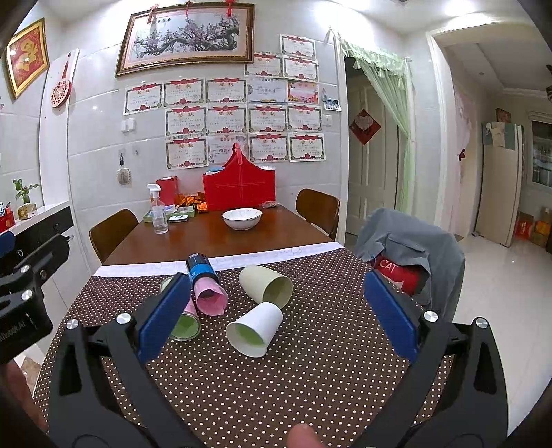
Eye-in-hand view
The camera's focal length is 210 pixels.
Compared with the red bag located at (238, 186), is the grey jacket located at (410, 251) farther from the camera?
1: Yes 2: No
2
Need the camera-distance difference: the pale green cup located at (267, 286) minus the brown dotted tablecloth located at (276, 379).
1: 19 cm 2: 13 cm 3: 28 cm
2
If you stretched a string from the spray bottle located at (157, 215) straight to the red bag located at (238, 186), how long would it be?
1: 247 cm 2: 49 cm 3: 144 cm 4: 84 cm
2
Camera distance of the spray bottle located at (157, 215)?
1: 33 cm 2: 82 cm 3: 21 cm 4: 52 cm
2
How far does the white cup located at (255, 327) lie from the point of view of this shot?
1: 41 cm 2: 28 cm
2
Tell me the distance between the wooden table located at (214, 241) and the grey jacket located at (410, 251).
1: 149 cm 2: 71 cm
2
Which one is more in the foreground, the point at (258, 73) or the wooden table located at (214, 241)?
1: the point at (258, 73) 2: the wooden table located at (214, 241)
2
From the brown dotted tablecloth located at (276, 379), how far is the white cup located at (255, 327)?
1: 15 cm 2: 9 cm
2
